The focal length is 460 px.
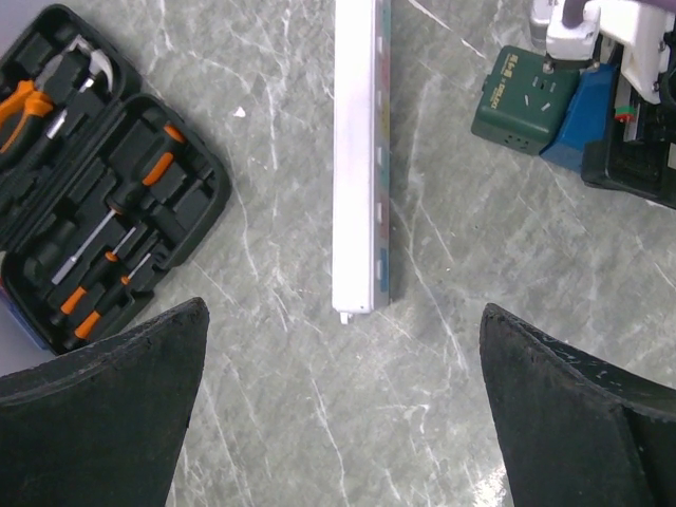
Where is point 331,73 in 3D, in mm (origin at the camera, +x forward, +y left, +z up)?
(420, 6, 165)

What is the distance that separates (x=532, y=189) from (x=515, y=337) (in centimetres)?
28.6

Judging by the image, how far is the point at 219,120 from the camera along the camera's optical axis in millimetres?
453

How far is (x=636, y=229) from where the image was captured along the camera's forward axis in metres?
0.336

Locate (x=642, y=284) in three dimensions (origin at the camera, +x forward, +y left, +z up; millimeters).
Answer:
(333, -233, -24)

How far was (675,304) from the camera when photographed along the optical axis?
32.6 cm

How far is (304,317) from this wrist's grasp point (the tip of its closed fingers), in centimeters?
27.2

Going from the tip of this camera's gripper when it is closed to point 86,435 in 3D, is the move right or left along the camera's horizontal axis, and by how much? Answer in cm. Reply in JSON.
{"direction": "left", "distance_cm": 4.8}

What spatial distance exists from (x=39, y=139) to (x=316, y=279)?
337 millimetres

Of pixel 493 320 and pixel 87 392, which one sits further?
pixel 493 320

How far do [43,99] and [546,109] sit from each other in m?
0.492

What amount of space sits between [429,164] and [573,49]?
0.192 metres

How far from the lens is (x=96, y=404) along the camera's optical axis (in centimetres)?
8.8

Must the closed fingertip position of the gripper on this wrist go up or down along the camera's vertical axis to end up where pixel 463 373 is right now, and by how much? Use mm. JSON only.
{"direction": "down", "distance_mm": 81}

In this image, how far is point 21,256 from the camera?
0.489 metres

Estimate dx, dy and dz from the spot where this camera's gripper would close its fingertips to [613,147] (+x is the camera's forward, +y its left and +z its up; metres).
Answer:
(0.074, -0.138, 0.072)

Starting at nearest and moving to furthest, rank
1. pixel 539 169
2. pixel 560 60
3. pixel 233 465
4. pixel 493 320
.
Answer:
pixel 493 320, pixel 560 60, pixel 539 169, pixel 233 465

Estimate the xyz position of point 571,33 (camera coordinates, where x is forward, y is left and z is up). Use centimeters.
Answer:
(19.1, -10.1, 9.5)

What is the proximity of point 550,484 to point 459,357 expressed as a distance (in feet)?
0.958

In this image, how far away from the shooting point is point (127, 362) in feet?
0.327

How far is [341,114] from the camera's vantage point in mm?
331

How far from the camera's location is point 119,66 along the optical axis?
0.453m

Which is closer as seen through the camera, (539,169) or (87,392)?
(87,392)

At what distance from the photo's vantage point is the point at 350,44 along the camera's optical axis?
332mm

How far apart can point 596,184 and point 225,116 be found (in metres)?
0.340

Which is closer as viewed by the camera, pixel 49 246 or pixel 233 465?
pixel 233 465

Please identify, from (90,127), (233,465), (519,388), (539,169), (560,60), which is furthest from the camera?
(90,127)
